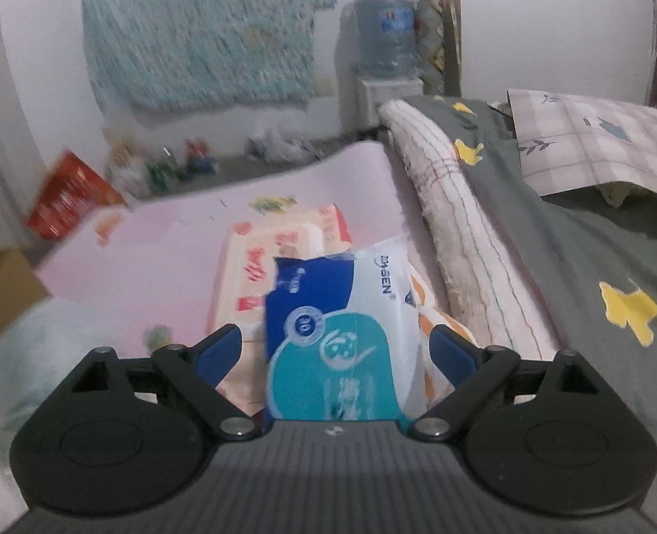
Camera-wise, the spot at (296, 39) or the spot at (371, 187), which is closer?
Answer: the spot at (371, 187)
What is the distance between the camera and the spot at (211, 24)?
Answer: Around 111.8 centimetres.
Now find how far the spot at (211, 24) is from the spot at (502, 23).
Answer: Looks like 132.9 centimetres.
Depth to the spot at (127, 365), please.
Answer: Roughly 7.6 centimetres.
